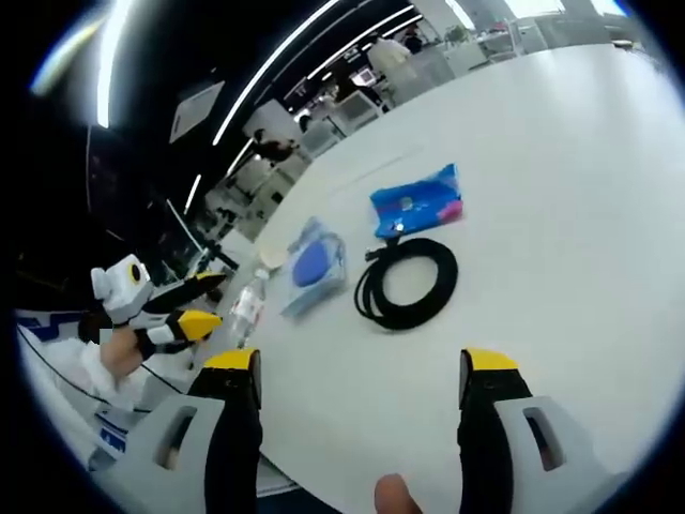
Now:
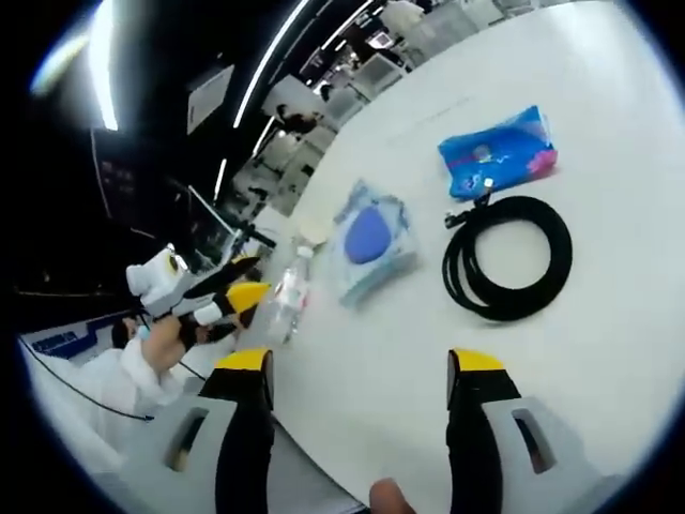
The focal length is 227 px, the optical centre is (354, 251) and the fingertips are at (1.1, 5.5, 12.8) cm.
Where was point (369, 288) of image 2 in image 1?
[306, 306]
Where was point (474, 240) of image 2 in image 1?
[385, 270]
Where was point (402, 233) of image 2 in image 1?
[336, 264]
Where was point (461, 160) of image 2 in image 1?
[388, 207]
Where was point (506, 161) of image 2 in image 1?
[423, 209]
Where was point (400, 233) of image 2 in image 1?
[334, 264]
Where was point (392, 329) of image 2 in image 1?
[320, 336]
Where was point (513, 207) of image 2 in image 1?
[418, 246]
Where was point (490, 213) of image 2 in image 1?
[400, 250]
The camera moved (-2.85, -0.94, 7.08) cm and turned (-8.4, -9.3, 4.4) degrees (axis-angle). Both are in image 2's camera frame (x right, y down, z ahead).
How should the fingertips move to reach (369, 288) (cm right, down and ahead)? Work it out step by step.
Same point in image 1: (306, 306)
Lens distortion: small
With the camera's turn undone = (306, 306) rotated by (8.4, 9.3, -4.4) degrees = (347, 273)
Disparity in x = 347 − 369 = -22 px
Pixels from centre = 347 − 354 = -7 px
Depth = (focal length × move right − pixels from centre × move ahead) / disparity = (227 × (-2.85) − (-7) × 7.08) / (-22) = (-646.95 − (-49.56)) / (-22) = -597.39 / (-22) = 27.2 cm
Right of the camera = (x − centre x) × depth / focal length = (369 − 354) × 27.2 / 227 = 1.8 cm
Down from the camera = (y − centre y) × depth / focal length = (288 − 251) × 27.2 / 227 = 4.4 cm
From the fingertips = (right, down, depth) − fingertips = (1.8, 4.4, 27.2) − (1.1, 5.5, 12.8) = (0.7, -1.1, 14.4) cm
Is that point where the fingertips would close? no
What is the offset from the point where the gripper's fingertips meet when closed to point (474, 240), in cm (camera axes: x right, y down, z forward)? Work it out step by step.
Same point in image 1: (385, 270)
Lens distortion: too large to triangulate
Estimated depth ≈ 17.5 cm
Right of the camera ≈ 10.3 cm
Down from the camera ≈ -0.9 cm
From the fingertips = (right, down, depth) − fingertips = (10.3, -0.9, 17.5) − (1.1, 5.5, 12.8) = (9.2, -6.4, 4.7) cm
Is that point where the fingertips would close? no
